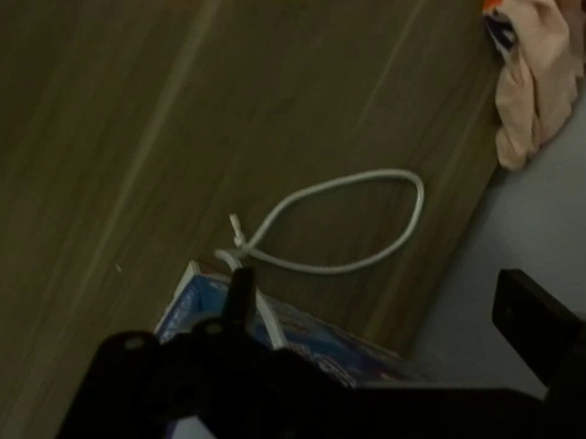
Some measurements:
The real-world distance between point (167, 191) and point (21, 172) is approximately 10.9 cm.
Point (557, 57) has a depth from the camera of 39.0 cm.
Point (21, 172) has a depth from the camera of 34.5 cm.
Of point (71, 233) and point (403, 252), the lower depth value goes to point (71, 233).
Point (98, 342) has a depth from the camera of 38.5 cm.
The camera is separated from point (167, 191) by 37.5 cm.
From the lens, point (270, 83) is about 38.4 cm away.
